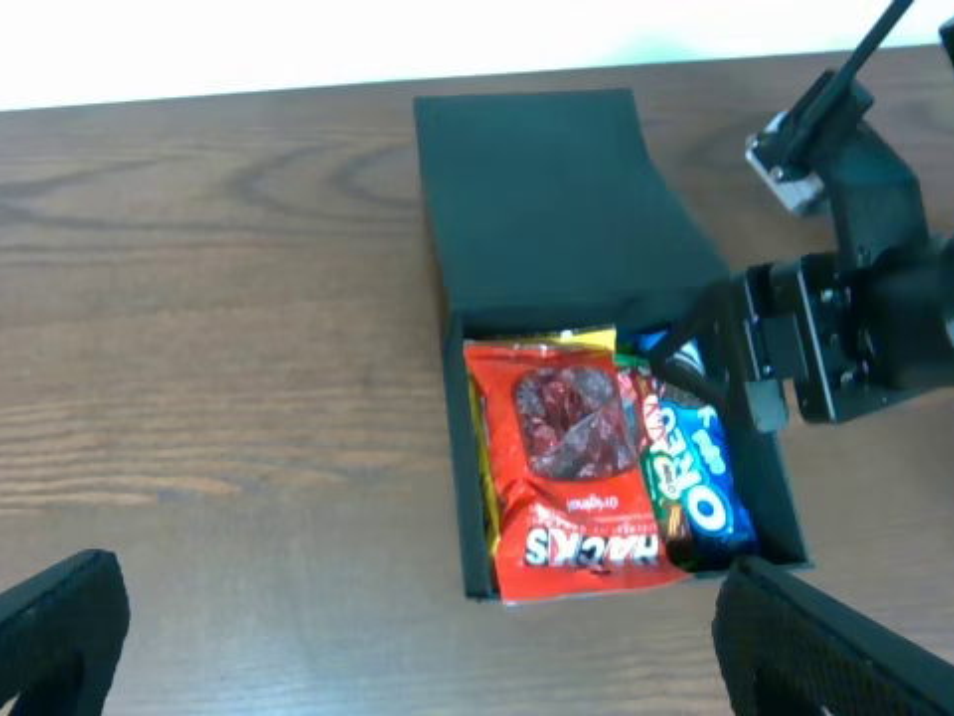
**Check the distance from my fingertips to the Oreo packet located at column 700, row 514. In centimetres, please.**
38.6 centimetres

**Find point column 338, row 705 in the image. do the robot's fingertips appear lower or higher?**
Higher

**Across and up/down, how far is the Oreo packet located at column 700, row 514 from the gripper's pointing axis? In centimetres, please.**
Right by 18.8 centimetres and down by 20.8 centimetres

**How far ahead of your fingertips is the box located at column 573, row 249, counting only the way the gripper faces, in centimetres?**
37.7 centimetres

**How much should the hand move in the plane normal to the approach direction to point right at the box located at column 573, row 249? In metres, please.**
Right by 0.111 metres and down by 0.061 metres

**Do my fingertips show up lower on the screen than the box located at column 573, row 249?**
Yes

